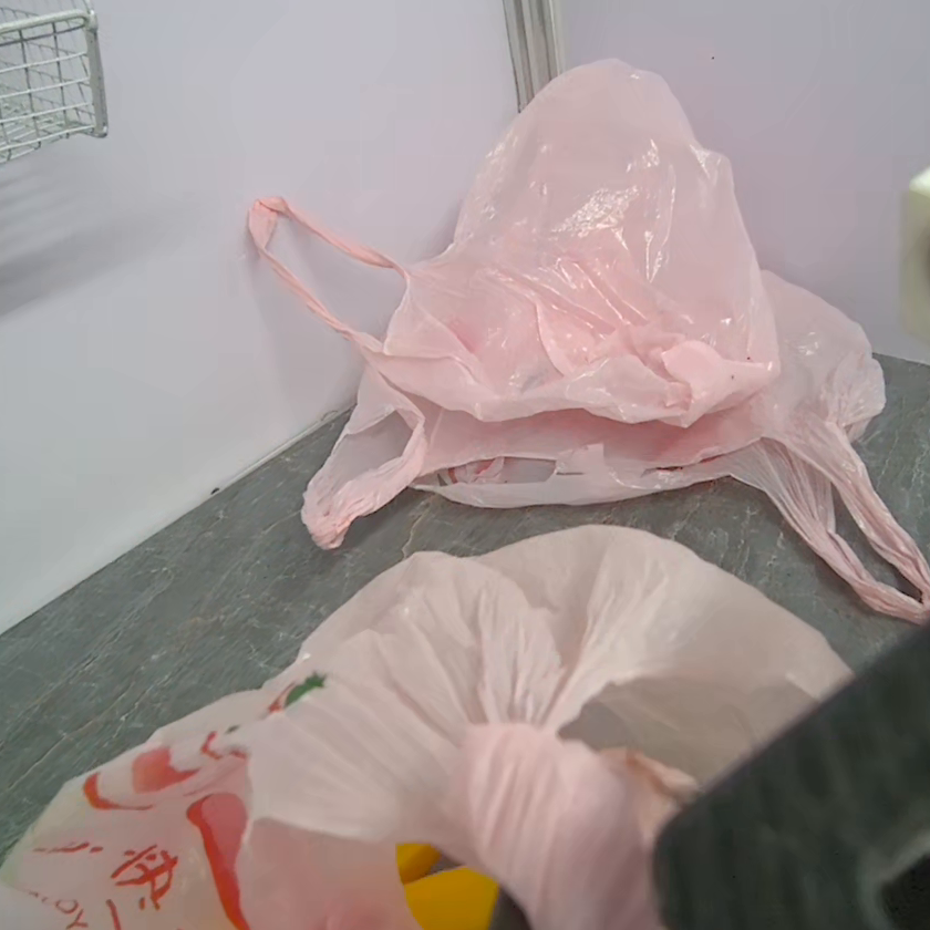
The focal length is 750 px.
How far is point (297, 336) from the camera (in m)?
0.628
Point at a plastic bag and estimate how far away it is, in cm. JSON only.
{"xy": [710, 374], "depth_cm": 46.1}
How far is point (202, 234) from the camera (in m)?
0.550
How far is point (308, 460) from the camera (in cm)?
58.8
